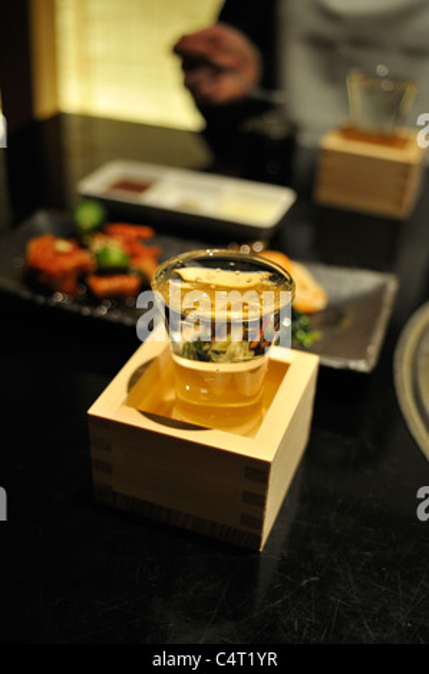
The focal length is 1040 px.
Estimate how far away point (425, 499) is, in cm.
51.7
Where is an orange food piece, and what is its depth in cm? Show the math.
Pixel: (303, 284)
Opposite edges: (270, 250), (322, 309)
Apparent size = sqrt((322 - 270)^2 + (309 - 250)^2) = 79 px
Physical size: about 4.9 cm
Distance = focal length * physical size / apparent size = 1040 * 4.9 / 79 = 64.5 cm
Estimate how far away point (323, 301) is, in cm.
65.8
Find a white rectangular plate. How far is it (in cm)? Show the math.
Pixel: (190, 195)
Opposite edges: (81, 181), (287, 210)
Apparent size = sqrt((287 - 81)^2 + (210 - 181)^2) = 208 px
Physical size: about 16.4 cm
Distance = focal length * physical size / apparent size = 1040 * 16.4 / 208 = 82.0 cm
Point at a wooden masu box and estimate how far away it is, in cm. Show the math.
Pixel: (194, 453)
Opposite edges: (91, 448), (303, 451)
Apparent size = sqrt((303 - 91)^2 + (451 - 448)^2) = 212 px
Physical size: about 9.8 cm
Distance = focal length * physical size / apparent size = 1040 * 9.8 / 212 = 48.1 cm
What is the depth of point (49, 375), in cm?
58.7
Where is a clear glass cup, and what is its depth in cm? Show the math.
Pixel: (223, 331)
Opposite edges: (220, 428), (224, 251)
Apparent size = sqrt((224 - 220)^2 + (428 - 251)^2) = 177 px
Physical size: about 8.0 cm
Distance = focal length * physical size / apparent size = 1040 * 8.0 / 177 = 47.0 cm
